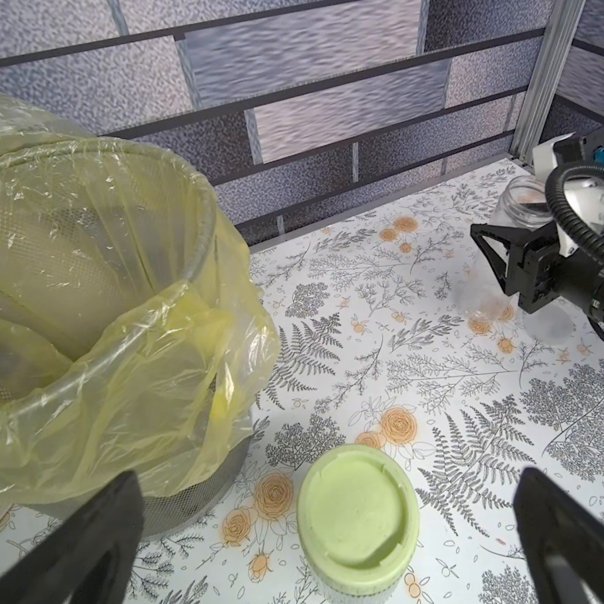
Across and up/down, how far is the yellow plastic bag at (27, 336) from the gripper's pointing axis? 24.8 cm left and 10.1 cm down
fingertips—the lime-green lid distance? 18.3 cm
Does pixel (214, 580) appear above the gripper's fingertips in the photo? no
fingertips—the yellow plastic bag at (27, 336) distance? 33.3 cm
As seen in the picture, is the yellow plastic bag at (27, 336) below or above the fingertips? above
